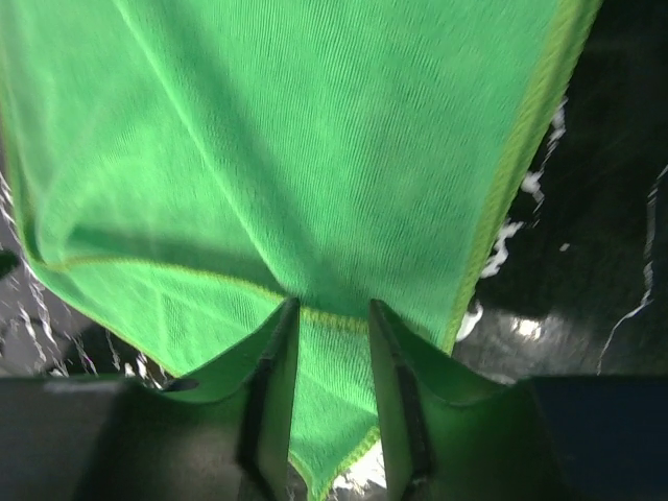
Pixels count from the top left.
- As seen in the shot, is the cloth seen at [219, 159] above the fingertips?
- Yes.
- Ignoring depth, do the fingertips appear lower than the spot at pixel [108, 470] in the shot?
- No.
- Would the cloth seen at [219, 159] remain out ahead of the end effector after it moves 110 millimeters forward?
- No.
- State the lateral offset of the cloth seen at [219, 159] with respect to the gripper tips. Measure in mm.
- Left 49 millimeters.
